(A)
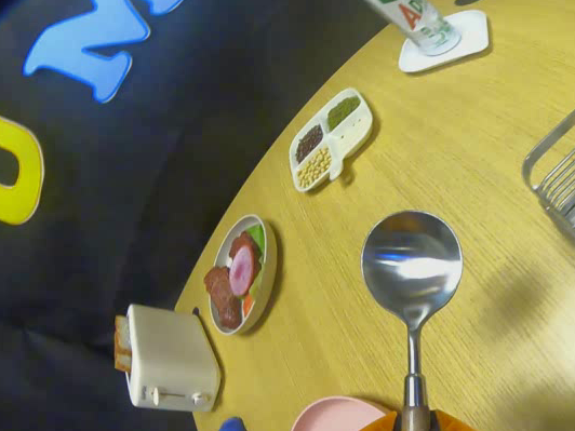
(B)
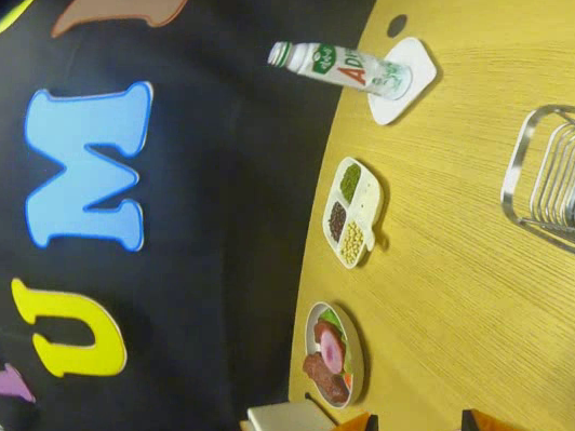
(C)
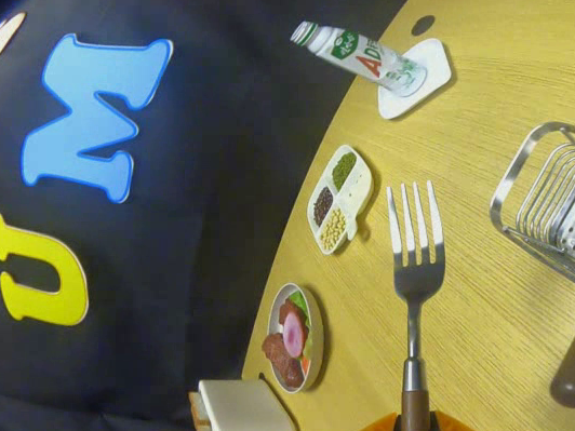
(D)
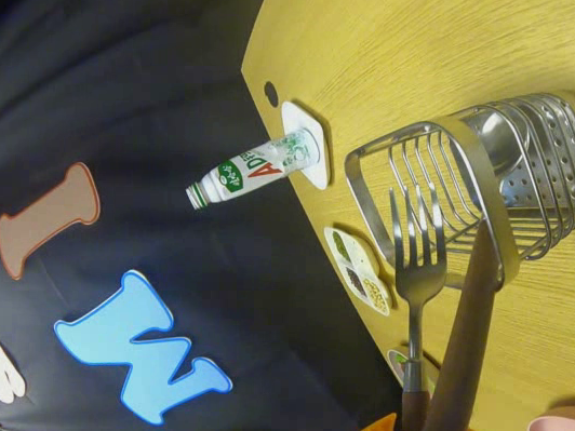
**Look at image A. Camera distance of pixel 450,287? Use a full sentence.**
Pixel 450,287 has a depth from the camera of 12.4cm.

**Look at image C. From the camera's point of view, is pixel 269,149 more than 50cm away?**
yes

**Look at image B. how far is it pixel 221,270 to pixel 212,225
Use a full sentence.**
The vector from pixel 221,270 to pixel 212,225 has a length of 11.4cm.

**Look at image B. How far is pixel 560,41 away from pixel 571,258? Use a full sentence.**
From pixel 560,41 to pixel 571,258 it is 26.4cm.

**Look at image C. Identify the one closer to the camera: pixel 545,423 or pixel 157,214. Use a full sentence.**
Checking pixel 545,423 against pixel 157,214, the one with less depth is pixel 545,423.

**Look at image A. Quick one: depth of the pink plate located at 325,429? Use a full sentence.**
The pink plate located at 325,429 sits 27.4cm from the camera.

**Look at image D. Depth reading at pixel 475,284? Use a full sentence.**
From the look of it, pixel 475,284 is 10.4cm from the camera.

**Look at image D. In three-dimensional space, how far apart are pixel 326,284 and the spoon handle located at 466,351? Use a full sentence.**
The distance separating pixel 326,284 and the spoon handle located at 466,351 is roughly 71.2cm.

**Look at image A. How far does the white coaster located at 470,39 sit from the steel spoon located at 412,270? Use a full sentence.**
Going straight from the steel spoon located at 412,270 to the white coaster located at 470,39 covers 46.0cm.

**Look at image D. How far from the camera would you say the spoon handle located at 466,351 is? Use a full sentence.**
The z-distance from the camera to the spoon handle located at 466,351 is 8.9cm.

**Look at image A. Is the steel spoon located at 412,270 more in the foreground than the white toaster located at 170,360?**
yes

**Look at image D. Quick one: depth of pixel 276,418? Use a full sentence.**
From the look of it, pixel 276,418 is 73.2cm from the camera.

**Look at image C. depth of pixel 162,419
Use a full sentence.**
Pixel 162,419 lies at roughly 87.9cm from the camera.

